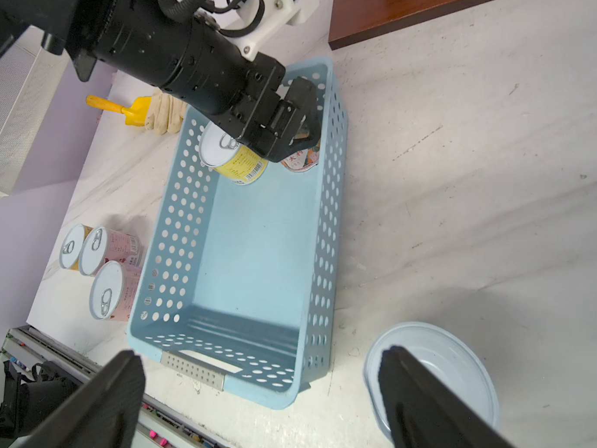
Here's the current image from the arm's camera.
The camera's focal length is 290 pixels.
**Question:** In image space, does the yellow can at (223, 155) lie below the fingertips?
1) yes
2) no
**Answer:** 2

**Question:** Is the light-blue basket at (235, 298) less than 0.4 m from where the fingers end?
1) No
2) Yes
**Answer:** 2

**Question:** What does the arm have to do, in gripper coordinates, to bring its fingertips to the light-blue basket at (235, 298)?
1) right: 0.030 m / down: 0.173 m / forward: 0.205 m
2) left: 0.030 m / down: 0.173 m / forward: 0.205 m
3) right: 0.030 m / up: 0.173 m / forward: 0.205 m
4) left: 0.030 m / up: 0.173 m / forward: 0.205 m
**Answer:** 2

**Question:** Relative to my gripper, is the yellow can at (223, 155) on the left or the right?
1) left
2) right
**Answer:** 1

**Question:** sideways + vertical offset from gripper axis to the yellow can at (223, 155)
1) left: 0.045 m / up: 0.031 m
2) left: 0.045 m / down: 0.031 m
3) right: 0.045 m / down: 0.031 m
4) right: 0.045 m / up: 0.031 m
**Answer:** 2

